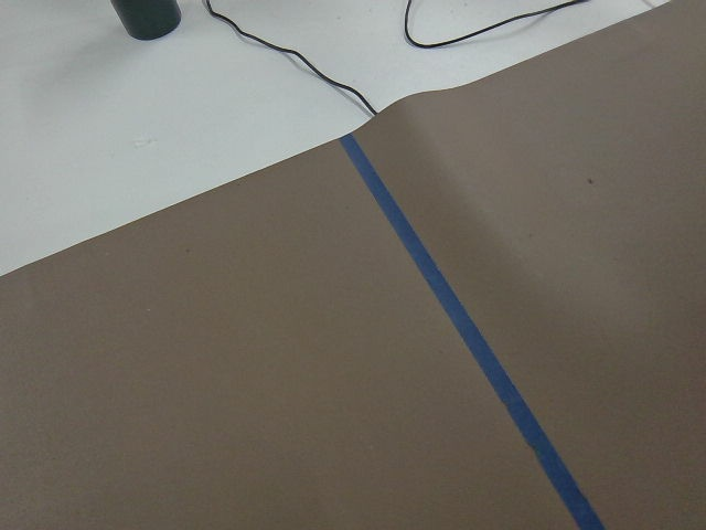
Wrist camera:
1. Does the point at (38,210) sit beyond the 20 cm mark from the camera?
Yes
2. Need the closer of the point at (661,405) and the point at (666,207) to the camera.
point at (661,405)
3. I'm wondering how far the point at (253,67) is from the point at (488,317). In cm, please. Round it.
44
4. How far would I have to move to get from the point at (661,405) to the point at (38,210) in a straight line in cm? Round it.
54
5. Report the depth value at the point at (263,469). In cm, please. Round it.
26
